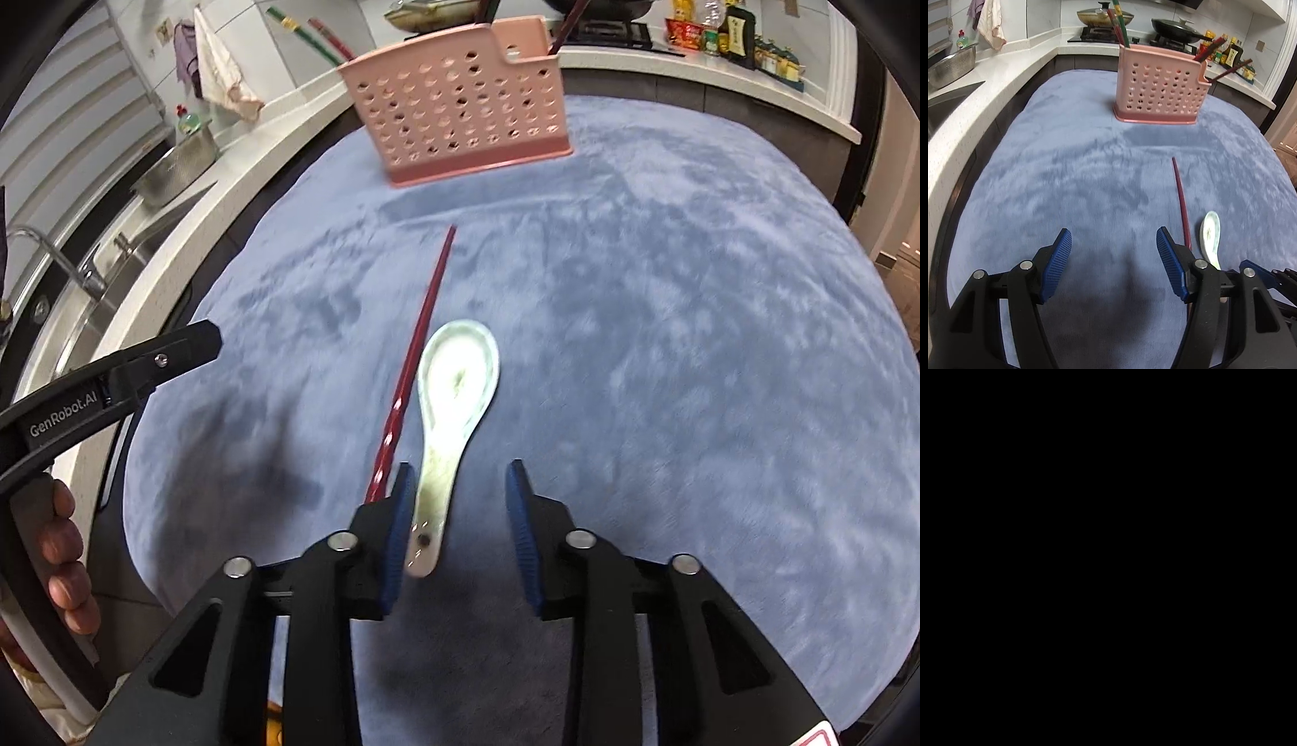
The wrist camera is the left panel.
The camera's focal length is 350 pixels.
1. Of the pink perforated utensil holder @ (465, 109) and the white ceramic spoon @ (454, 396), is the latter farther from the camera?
no
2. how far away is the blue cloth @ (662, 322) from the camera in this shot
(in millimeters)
168 millimeters
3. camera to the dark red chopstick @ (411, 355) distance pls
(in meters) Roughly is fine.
0.20 meters
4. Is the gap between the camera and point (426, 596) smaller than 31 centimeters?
yes
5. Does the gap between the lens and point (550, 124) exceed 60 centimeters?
no
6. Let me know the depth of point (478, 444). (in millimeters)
164 millimeters
